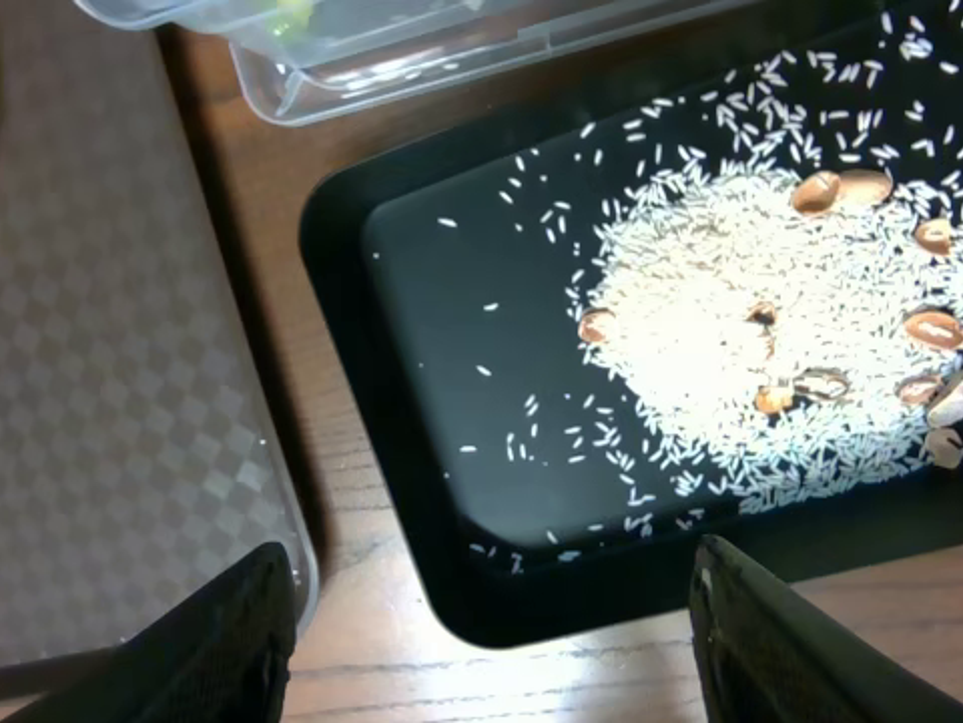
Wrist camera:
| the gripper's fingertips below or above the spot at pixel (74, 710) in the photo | above |
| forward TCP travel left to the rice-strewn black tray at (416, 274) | 18 cm |
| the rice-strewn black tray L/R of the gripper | left |
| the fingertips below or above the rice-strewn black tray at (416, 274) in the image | below |
